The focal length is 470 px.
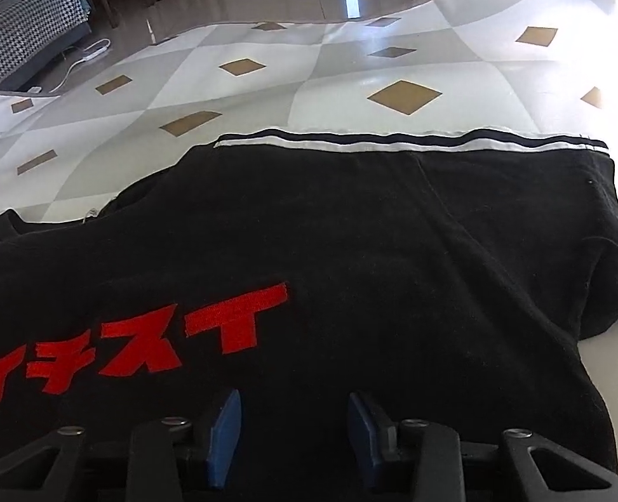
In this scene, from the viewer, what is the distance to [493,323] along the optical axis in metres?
0.170

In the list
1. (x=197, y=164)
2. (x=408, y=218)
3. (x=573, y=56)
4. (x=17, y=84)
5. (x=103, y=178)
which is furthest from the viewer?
(x=17, y=84)

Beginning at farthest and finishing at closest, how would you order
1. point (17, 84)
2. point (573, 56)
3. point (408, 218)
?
1. point (17, 84)
2. point (573, 56)
3. point (408, 218)

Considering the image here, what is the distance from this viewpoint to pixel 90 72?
153.8 centimetres

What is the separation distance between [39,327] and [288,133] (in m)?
0.198

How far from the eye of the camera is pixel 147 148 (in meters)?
0.346

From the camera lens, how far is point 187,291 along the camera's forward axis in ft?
0.681

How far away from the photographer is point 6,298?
8.62 inches

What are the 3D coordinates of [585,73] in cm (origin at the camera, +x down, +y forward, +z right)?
(-16.7, 35.9, 25.3)

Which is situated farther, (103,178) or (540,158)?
(103,178)

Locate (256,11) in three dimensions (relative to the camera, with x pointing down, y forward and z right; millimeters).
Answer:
(-1046, 1862, -216)

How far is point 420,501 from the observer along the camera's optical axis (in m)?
0.063

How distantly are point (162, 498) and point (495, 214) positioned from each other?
0.644 ft

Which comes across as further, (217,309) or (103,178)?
(103,178)

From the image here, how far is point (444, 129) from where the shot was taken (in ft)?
0.987

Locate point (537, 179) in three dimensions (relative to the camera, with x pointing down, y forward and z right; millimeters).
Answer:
(-40, 228, 120)

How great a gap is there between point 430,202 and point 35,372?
20.7 centimetres

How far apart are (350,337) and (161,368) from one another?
0.077 m

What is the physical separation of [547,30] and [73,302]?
0.543m

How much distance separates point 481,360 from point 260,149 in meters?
0.182

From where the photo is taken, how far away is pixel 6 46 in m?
1.317

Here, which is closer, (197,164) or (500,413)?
(500,413)

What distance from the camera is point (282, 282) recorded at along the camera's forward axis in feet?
0.655
